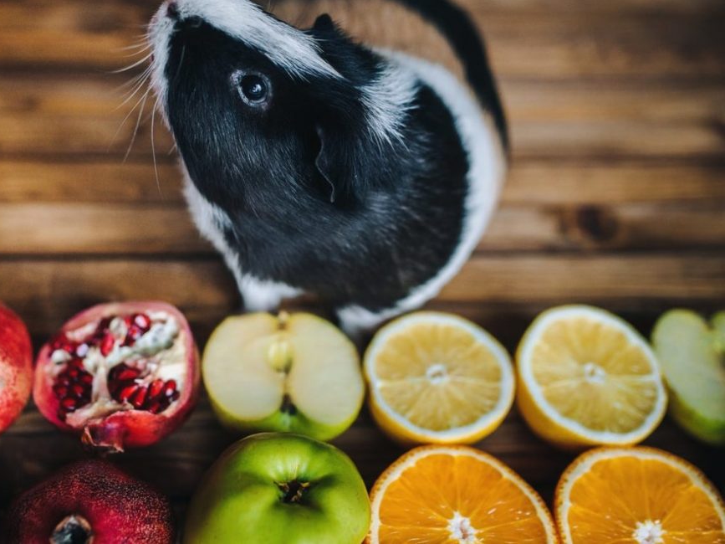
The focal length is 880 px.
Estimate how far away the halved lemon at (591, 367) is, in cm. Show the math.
Edge pixels: (516, 387), (666, 388)
Real size ≈ 6.9 cm
Apparent size = sqrt((666 - 516)^2 + (388 - 387)^2) = 150 px
Distance = focal length * real size / apparent size = 880 * 6.9 / 150 = 40.5 cm
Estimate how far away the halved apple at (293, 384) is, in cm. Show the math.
Edge pixels: (202, 378), (364, 379)
Real size ≈ 7.3 cm
Apparent size = sqrt((364 - 202)^2 + (379 - 378)^2) = 162 px
Distance = focal length * real size / apparent size = 880 * 7.3 / 162 = 39.7 cm
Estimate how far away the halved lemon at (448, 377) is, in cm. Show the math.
Edge pixels: (364, 375), (515, 375)
Real size ≈ 6.9 cm
Apparent size = 515 - 364 = 151 px
Distance = focal length * real size / apparent size = 880 * 6.9 / 151 = 40.2 cm
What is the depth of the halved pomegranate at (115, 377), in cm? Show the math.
Edge pixels: (33, 379), (199, 379)
Real size ≈ 7.5 cm
Apparent size = 199 - 33 = 166 px
Distance = focal length * real size / apparent size = 880 * 7.5 / 166 = 39.8 cm
